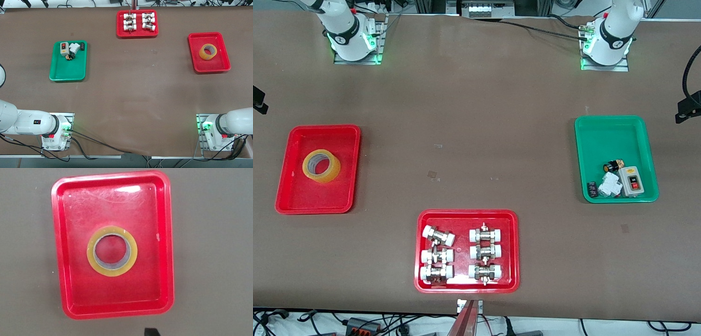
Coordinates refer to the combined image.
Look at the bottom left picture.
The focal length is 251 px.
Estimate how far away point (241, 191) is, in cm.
57.9
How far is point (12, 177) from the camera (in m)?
0.583
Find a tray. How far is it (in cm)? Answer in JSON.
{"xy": [78, 284], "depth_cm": 61.6}
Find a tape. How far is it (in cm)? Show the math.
Position in the image: (90, 251)
Edges: (86, 251), (136, 251)
Size in pixels = 136 - 86 = 50 px
Physical size ~ 11.2 cm
Depth = focal length * physical size / size in pixels = 251 * 11.2 / 50 = 56.2 cm
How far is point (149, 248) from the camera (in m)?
0.602
